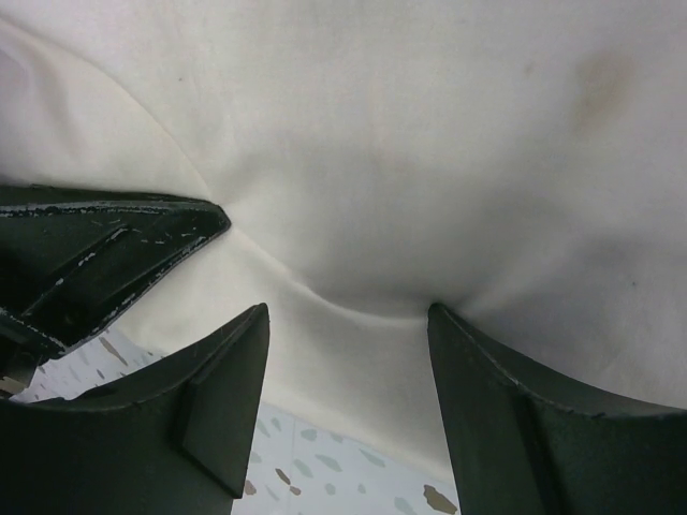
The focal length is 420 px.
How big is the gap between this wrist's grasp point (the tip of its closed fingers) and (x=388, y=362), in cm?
2.8

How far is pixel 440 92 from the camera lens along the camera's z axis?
10.1 cm

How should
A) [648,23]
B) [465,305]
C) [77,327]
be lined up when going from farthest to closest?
[77,327] → [465,305] → [648,23]

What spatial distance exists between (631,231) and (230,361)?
0.328 feet

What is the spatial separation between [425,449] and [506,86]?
0.14 m

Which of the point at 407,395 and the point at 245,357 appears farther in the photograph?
the point at 407,395

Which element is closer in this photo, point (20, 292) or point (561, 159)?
point (561, 159)

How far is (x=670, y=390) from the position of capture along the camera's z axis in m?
0.11

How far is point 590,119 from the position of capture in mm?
91

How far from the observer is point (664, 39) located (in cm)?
8.2

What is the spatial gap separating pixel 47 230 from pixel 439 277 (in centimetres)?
13.3

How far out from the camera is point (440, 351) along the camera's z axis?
131 mm

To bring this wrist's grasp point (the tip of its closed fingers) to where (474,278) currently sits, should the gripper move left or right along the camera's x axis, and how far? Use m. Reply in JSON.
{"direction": "right", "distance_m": 0.038}

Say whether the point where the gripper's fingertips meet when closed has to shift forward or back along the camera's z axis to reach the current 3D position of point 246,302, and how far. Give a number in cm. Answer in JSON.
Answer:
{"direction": "forward", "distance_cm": 2.6}

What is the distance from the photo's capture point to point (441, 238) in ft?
0.40

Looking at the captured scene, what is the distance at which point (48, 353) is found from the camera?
157 mm

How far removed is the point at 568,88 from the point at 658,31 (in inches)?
0.69

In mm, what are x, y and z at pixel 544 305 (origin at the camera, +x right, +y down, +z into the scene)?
(55, 12, 120)

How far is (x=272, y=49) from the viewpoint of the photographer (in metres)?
0.11

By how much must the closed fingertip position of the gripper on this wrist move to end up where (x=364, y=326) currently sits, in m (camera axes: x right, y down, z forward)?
(0.006, 0.006, 0.010)

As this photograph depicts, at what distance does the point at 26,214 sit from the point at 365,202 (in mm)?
112

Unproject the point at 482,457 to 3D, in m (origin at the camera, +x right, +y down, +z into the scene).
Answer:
(0.028, 0.041, 0.090)

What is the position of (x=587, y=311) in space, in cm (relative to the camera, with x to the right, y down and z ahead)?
(6.4, 1.3, 11.4)

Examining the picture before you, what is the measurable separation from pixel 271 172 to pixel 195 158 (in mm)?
30

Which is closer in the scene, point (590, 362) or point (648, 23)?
point (648, 23)

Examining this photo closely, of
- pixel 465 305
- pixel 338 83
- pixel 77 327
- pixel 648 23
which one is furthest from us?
pixel 77 327

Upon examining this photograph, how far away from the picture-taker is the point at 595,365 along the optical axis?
0.392 feet
